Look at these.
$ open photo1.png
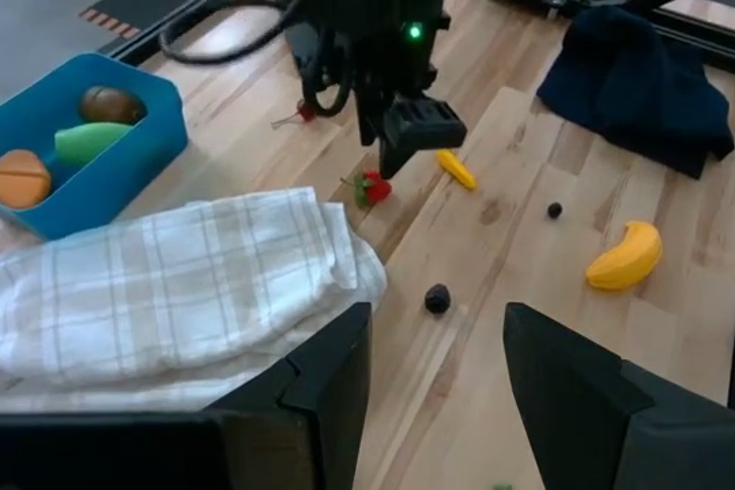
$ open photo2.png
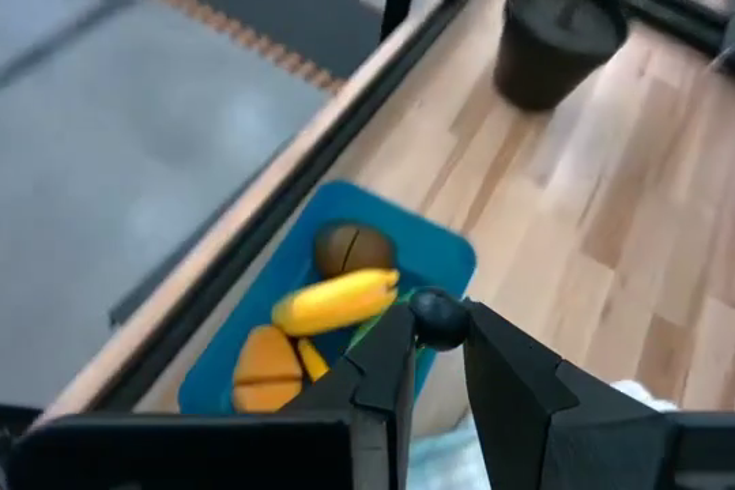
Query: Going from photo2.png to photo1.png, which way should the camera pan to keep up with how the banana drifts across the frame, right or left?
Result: Right.
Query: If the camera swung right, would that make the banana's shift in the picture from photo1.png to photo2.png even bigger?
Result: Yes.
